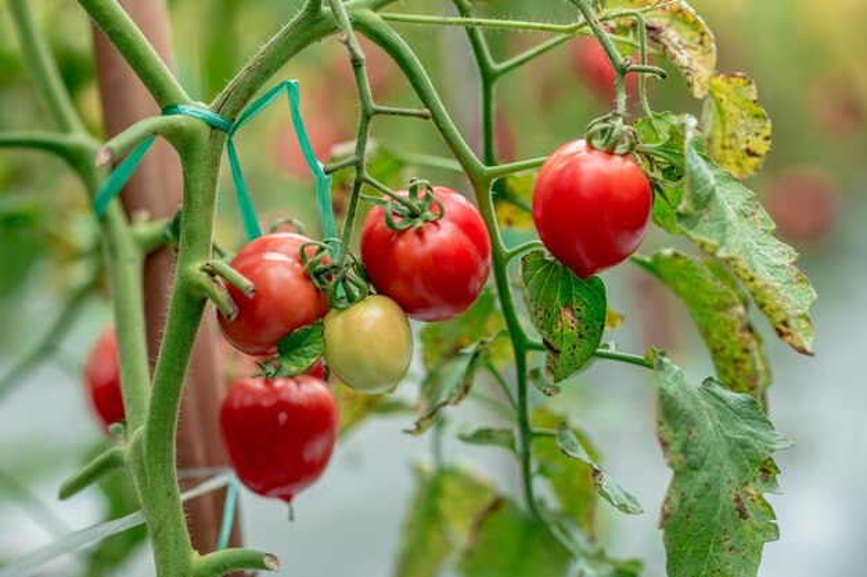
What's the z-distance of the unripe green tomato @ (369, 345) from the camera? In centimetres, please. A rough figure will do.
Roughly 69 centimetres from the viewpoint.
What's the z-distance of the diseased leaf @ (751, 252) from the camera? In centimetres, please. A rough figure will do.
Roughly 66 centimetres from the viewpoint.
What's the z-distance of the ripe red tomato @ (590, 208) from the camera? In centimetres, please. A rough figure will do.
Roughly 67 centimetres from the viewpoint.
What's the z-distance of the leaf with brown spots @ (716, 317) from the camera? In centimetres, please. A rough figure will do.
Roughly 84 centimetres from the viewpoint.
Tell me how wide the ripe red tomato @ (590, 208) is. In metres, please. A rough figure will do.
It's about 0.05 metres across.
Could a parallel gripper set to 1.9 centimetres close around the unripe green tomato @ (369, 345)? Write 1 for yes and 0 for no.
0
